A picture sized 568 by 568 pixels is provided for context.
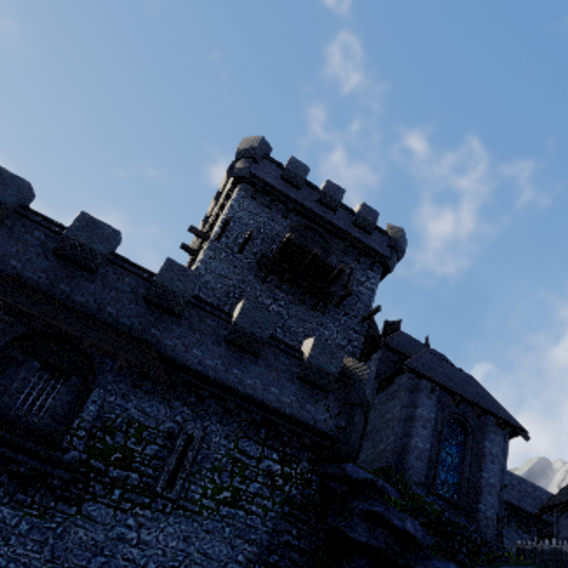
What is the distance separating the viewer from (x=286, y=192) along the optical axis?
34.0 metres

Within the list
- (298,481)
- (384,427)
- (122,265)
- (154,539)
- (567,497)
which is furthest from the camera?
(567,497)

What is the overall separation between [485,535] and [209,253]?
18972 mm

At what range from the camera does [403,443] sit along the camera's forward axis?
70.5 ft

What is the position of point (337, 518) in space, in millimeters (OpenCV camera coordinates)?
(1829, 8100, 18199)

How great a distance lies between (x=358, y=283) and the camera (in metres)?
33.3

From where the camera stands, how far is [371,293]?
33.3 m

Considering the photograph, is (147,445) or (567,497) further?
(567,497)

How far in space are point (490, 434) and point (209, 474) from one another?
12858mm

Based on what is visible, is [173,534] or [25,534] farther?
[173,534]

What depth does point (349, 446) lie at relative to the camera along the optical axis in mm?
19890

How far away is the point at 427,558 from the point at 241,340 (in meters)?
10.1

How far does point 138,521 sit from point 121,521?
0.48 metres

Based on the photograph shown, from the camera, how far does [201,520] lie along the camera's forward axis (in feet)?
56.0

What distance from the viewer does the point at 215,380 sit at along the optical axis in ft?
63.7

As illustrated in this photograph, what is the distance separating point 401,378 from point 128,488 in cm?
1232

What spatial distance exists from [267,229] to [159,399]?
15710 millimetres

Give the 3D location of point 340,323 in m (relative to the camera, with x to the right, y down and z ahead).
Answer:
(3.28, 2.31, 31.08)

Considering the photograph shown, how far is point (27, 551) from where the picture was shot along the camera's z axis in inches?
592

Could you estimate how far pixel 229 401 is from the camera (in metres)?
19.3

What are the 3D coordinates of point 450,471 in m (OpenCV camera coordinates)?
(7.08, 7.99, 22.10)

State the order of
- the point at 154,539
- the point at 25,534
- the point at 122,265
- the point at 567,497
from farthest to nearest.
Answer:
the point at 567,497 > the point at 122,265 > the point at 154,539 > the point at 25,534

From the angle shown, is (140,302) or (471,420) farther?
(471,420)
